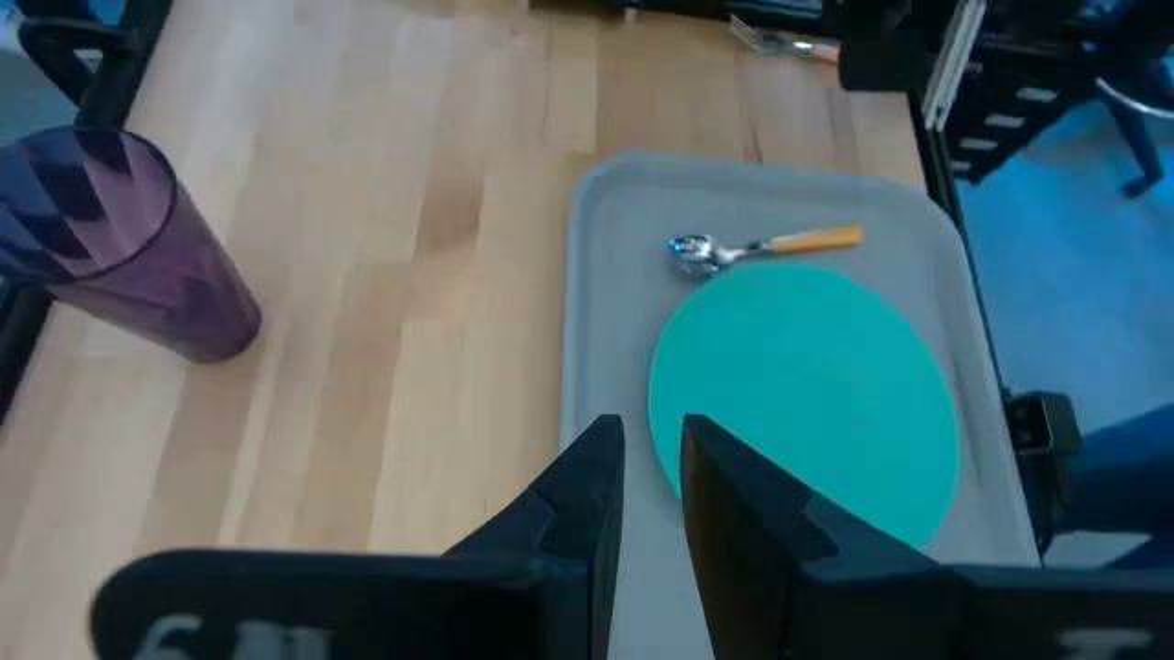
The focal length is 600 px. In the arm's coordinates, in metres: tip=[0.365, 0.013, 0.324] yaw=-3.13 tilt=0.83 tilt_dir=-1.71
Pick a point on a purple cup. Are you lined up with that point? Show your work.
Purple cup: pixel (107, 239)
Going straight down, the gripper lands at: (529, 584)
Error right in the picture ≈ -0.265 m
Error up in the picture ≈ 0.175 m
Picture right, in the arm's axes = (cos(yaw), sin(yaw)) = (cos(-3.13), sin(-3.13)) = (-1.000, -0.012)
Picture up, in the arm's axes = (-sin(yaw), cos(yaw)) = (0.012, -1.000)
Move = error right × picture right + error up × picture up = -0.265 × (-1.000, -0.012) + 0.175 × (0.012, -1.000) = (0.267, -0.172) m
Target = tip + move = (0.365, 0.013) + (0.267, -0.172) = (0.632, -0.159) m
Length of the move = √(0.267² + (-0.172)²) = 0.318 m
Lined up (within 0.02 m)? 0.318 ≥ 0.02, so no
